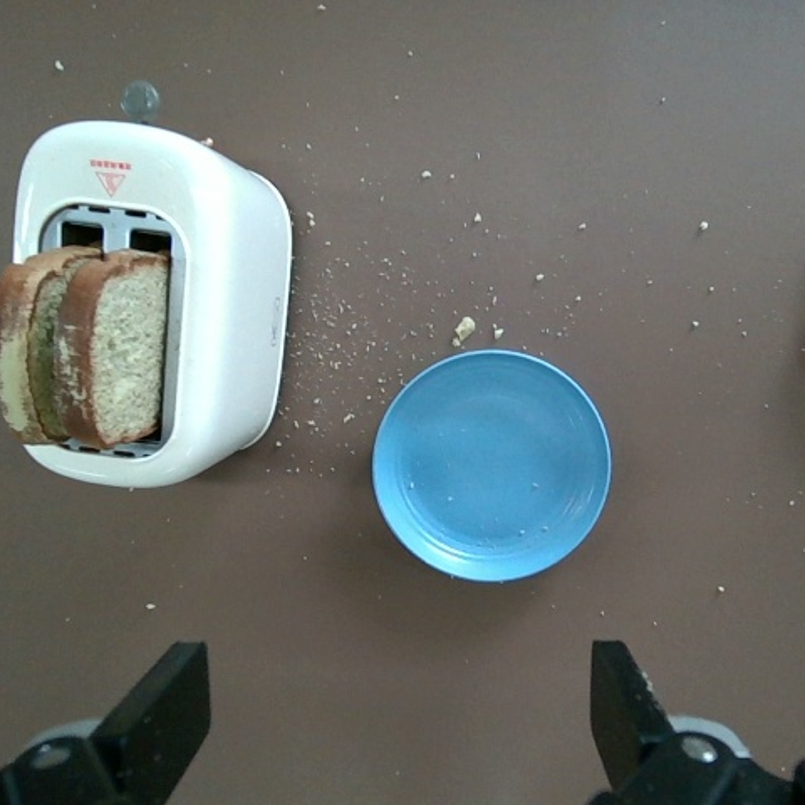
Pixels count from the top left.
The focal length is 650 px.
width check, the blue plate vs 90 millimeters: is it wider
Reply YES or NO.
YES

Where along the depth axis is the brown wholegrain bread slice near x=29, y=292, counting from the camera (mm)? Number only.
325

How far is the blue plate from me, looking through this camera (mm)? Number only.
556

